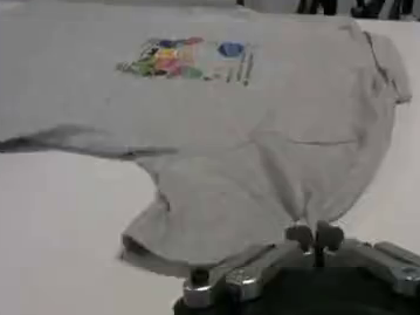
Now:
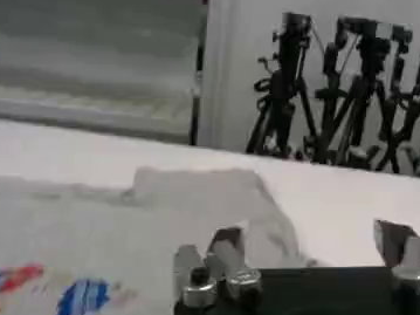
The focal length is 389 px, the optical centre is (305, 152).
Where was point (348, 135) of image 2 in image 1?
[398, 2]
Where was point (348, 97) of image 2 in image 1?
out of view
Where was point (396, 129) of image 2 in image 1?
out of view
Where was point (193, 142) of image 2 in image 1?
hidden
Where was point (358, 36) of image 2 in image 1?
out of view
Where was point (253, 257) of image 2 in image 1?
[328, 91]
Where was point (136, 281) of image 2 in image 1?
[225, 111]
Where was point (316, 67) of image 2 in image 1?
out of view
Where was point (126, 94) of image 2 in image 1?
out of view
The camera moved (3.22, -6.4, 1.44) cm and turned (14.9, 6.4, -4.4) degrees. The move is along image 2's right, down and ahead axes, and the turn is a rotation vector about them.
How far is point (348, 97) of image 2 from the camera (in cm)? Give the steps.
In image 1: out of view, so can't triangulate
Depth ≈ 125.1 cm
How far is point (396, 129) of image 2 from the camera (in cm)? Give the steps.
In image 1: out of view, so can't triangulate
Depth ≈ 147.0 cm
